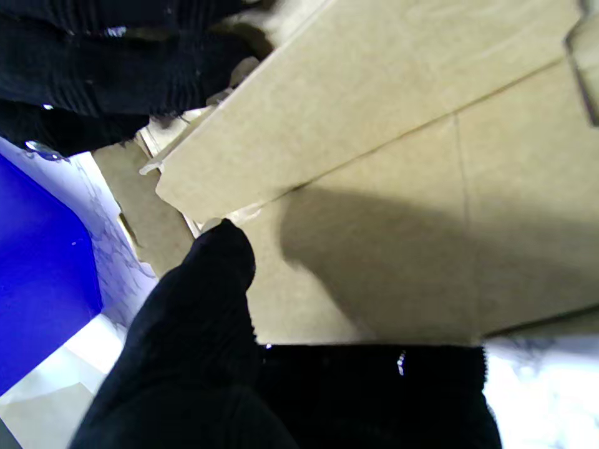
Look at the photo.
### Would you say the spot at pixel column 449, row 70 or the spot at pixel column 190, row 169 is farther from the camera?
The spot at pixel column 190, row 169

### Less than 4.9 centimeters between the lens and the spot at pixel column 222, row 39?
Nope

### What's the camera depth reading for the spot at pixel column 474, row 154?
9.3 centimeters

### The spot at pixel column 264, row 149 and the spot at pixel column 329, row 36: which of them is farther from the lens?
The spot at pixel column 264, row 149

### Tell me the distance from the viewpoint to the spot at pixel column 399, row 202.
10.5 centimeters

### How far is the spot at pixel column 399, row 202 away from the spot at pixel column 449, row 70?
3.6 centimeters

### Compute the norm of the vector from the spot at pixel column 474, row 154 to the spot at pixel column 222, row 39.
8.9 centimeters

